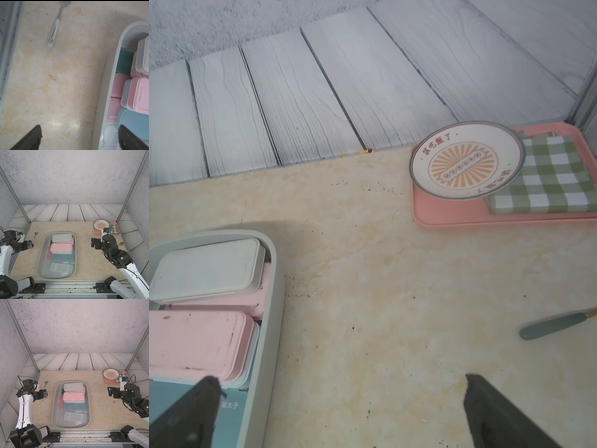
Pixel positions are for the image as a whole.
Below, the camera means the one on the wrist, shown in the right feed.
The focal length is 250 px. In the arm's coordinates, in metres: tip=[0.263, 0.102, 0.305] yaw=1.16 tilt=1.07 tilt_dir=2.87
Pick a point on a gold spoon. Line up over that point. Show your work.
Gold spoon: at (594, 310)
Where the gripper would land: (399, 405)
Offset right in the picture ≈ 0.265 m
Offset up in the picture ≈ 0.099 m
Picture right, in the arm's axes = (cos(yaw), sin(yaw)) = (cos(1.16), sin(1.16)) = (0.399, 0.917)
Picture up, in the arm's axes = (-sin(yaw), cos(yaw)) = (-0.917, 0.399)
Move = offset right × picture right + offset up × picture up = 0.265 × (0.399, 0.917) + 0.099 × (-0.917, 0.399) = (0.015, 0.283) m
New position = tip + move = (0.263, 0.102) + (0.015, 0.283) = (0.278, 0.385) m
Distance to move = √(0.015² + 0.283²) = 0.283 m
Already lined up (within 0.02 m)? 0.283 ≥ 0.02, so no
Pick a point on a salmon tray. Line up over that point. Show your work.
Salmon tray: at (455, 213)
Where the gripper would land: (399, 405)
Offset right in the picture ≈ 0.128 m
Offset up in the picture ≈ 0.269 m
Picture right, in the arm's axes = (cos(yaw), sin(yaw)) = (cos(1.16), sin(1.16)) = (0.399, 0.917)
Picture up, in the arm's axes = (-sin(yaw), cos(yaw)) = (-0.917, 0.399)
Move = offset right × picture right + offset up × picture up = 0.128 × (0.399, 0.917) + 0.269 × (-0.917, 0.399) = (-0.196, 0.225) m
New position = tip + move = (0.263, 0.102) + (-0.196, 0.225) = (0.067, 0.327) m
Distance to move = √((-0.196)² + 0.225²) = 0.298 m
Already lined up (within 0.02 m)? 0.298 ≥ 0.02, so no
